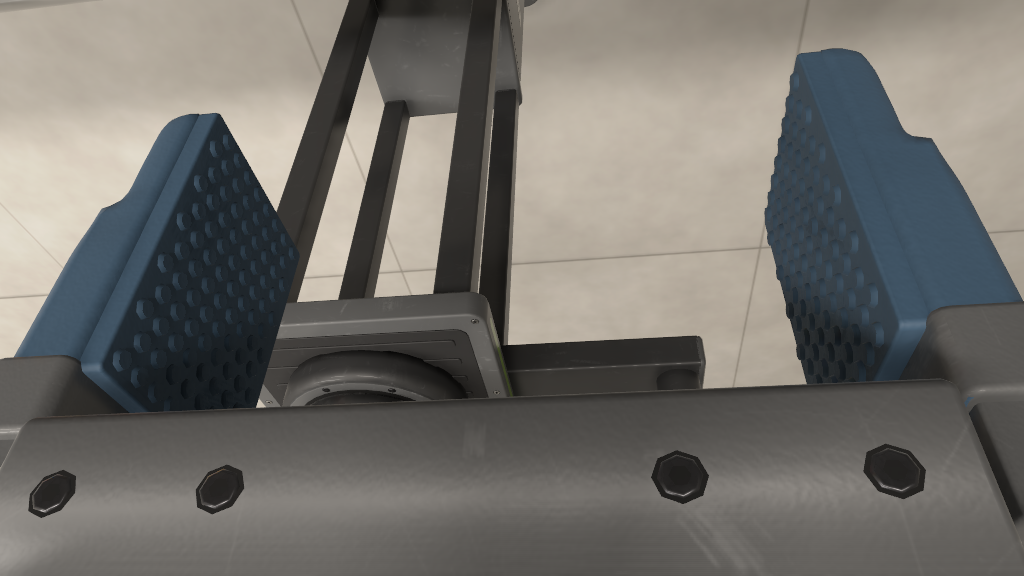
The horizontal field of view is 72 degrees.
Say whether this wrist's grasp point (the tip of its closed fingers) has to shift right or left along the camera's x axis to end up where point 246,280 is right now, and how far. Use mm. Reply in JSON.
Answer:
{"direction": "left", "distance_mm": 47}

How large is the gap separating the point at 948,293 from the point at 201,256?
104mm

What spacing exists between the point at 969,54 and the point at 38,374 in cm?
156.5

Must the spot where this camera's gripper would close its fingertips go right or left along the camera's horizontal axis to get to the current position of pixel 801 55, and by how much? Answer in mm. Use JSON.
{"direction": "right", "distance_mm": 45}

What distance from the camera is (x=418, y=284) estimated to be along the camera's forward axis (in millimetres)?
1873

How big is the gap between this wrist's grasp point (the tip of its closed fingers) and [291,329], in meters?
0.365

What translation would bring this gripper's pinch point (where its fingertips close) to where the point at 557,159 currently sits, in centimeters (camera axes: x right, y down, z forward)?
(9.9, -25.5, 139.2)

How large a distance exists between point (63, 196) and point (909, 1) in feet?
5.966

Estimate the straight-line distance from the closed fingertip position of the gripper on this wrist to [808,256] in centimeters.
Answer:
5.3

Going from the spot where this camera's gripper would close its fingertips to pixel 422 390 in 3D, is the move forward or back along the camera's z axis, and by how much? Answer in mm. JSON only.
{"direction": "forward", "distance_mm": 341}

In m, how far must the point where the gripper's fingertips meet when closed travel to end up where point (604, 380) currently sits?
0.426

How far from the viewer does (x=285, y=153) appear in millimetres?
1535

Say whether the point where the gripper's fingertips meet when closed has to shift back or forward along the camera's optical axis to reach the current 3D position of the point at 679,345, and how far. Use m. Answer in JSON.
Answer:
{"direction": "forward", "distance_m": 0.398}

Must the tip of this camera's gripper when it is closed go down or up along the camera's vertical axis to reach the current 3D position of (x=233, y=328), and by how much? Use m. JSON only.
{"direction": "down", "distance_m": 0.029}

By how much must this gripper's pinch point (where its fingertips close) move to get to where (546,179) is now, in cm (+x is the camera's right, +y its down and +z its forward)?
(7.7, -21.9, 143.8)

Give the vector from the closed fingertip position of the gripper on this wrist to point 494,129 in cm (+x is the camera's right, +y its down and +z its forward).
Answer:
(-1.9, -15.7, 66.6)

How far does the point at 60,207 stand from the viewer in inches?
66.58

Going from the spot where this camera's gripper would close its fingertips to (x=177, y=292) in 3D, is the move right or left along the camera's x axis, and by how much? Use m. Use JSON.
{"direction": "left", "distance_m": 0.050}

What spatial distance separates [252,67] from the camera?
1.368 meters

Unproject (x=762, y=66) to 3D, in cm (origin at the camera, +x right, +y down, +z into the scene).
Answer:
(47.1, -41.6, 132.7)
